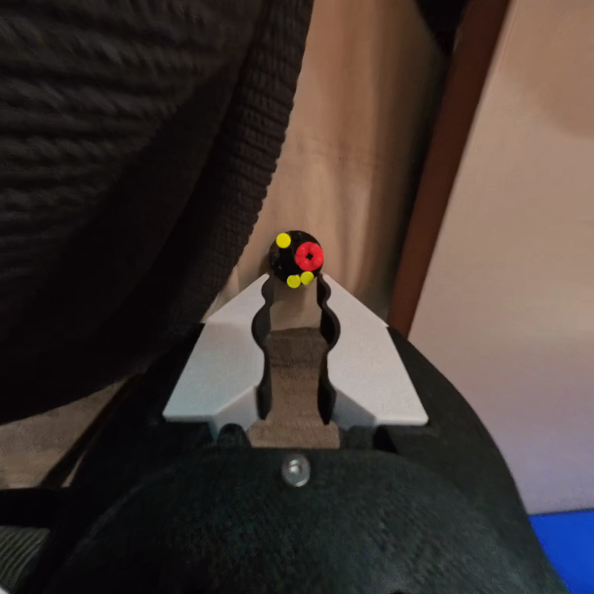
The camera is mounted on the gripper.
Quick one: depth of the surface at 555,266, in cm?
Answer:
Estimated at 11.9 cm.
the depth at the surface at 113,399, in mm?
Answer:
It's 573 mm away.
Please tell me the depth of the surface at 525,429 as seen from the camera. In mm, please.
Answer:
Roughly 170 mm from the viewpoint.
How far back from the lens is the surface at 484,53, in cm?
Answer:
8.8 cm or so.
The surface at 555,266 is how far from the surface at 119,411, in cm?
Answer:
Best guess: 18.4 cm.
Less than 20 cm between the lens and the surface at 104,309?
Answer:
yep
